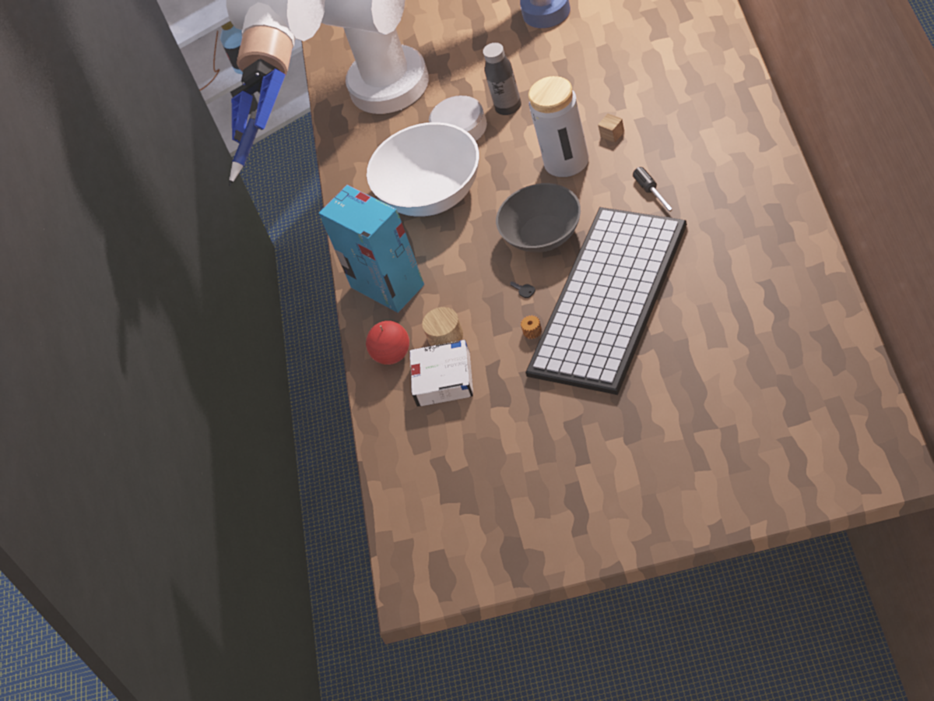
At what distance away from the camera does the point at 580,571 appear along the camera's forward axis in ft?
6.176

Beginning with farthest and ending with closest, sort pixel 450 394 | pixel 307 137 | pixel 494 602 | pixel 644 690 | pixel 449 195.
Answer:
pixel 307 137 > pixel 644 690 > pixel 449 195 > pixel 450 394 > pixel 494 602

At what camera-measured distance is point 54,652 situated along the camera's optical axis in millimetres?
3081

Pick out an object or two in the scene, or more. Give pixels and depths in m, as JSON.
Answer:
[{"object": "can", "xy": [461, 114], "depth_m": 2.365}, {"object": "keyboard", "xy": [607, 301], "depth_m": 2.106}]

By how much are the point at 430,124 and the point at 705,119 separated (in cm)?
40.9

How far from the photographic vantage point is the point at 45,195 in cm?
205.7

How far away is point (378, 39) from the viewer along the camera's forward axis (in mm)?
2371

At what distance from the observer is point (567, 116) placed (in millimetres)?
2191

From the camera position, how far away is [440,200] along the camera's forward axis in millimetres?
2227

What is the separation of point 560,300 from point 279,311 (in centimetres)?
146.8

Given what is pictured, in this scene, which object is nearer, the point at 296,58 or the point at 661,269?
the point at 661,269

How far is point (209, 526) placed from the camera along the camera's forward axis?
2438mm

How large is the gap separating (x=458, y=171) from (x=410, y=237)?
134 mm

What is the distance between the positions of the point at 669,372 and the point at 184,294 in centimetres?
98.8

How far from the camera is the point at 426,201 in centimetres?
231.3

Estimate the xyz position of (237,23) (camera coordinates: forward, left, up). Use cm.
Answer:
(227.2, 33.6, 47.8)

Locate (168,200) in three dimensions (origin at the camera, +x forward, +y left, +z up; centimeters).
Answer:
(272.4, 52.4, 26.3)

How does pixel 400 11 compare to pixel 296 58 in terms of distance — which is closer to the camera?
pixel 400 11
